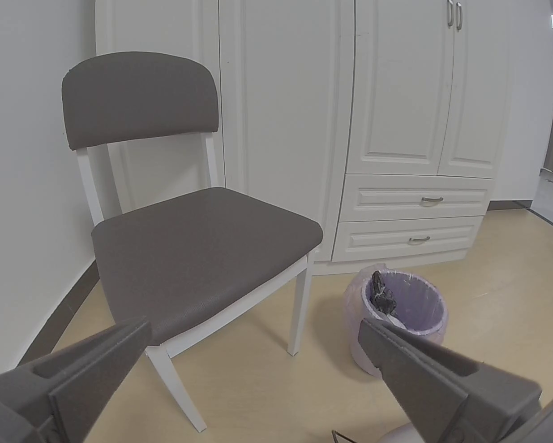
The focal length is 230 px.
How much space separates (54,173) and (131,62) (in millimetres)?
529

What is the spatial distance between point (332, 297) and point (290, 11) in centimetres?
96.4

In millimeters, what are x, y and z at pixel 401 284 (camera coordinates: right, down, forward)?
(370, 185, 634)

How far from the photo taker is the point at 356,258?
0.946 metres

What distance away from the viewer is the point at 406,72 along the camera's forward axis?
615 millimetres

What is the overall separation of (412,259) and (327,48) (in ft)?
3.047

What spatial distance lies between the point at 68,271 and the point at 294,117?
96.8cm

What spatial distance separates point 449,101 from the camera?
0.668 metres

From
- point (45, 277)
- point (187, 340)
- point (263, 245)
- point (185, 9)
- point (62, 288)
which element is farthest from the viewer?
point (62, 288)

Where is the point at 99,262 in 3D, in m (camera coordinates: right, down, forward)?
(-0.297, 0.073, 0.324)

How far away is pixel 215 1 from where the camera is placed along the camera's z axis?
46.7 cm

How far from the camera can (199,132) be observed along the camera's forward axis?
578mm

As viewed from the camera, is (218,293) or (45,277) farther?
(45,277)

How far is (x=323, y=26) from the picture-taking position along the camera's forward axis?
53.4 cm

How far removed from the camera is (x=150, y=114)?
1.483 ft

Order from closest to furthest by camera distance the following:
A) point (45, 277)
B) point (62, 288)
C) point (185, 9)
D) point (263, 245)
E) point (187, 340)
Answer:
point (187, 340)
point (263, 245)
point (185, 9)
point (45, 277)
point (62, 288)

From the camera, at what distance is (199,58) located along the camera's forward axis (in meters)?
0.544

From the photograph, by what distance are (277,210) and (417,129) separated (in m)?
0.603

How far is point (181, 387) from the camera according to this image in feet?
1.011

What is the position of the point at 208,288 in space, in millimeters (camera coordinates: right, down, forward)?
(-90, 90, 296)

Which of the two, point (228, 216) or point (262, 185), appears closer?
point (228, 216)

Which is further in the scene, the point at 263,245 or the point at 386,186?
the point at 386,186

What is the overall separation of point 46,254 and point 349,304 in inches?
37.92
